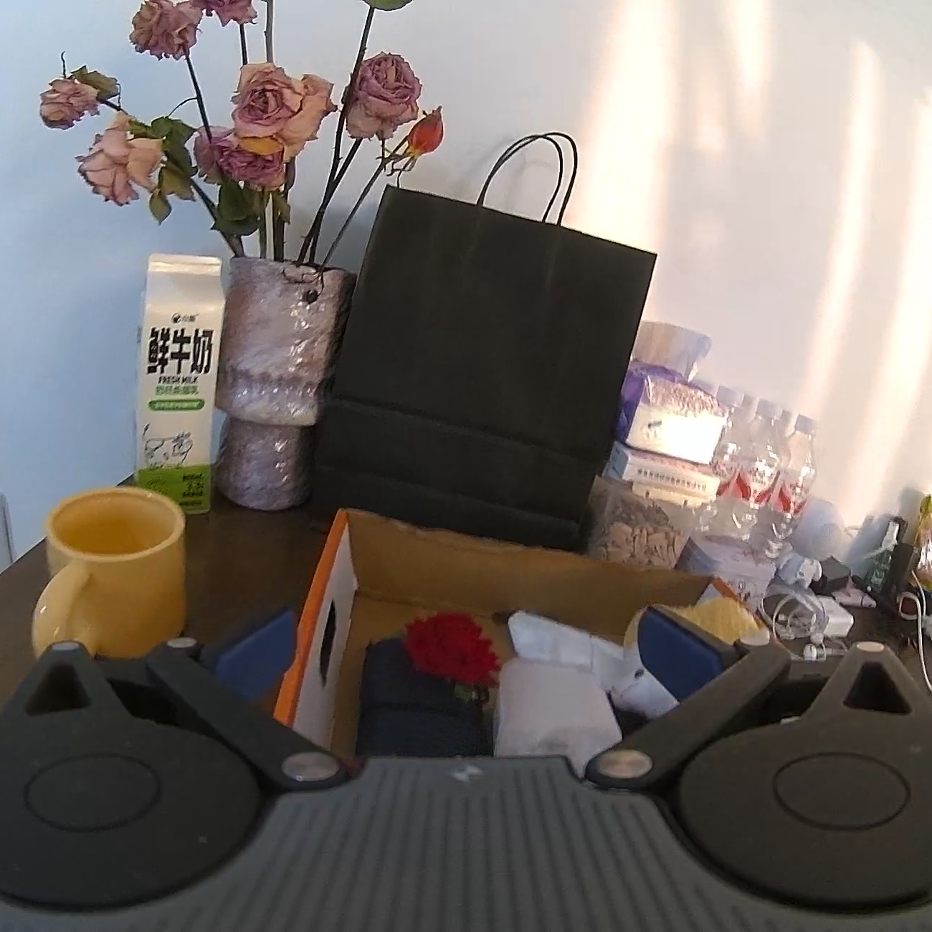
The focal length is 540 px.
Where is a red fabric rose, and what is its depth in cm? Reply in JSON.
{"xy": [450, 648], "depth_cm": 29.3}
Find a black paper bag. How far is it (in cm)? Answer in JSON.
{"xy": [479, 373], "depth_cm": 47.0}
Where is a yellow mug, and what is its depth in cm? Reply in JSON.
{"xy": [114, 566], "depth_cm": 24.7}
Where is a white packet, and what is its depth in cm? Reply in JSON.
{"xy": [555, 706], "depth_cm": 26.4}
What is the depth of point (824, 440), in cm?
61.5
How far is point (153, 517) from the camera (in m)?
0.321
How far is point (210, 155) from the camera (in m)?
0.385
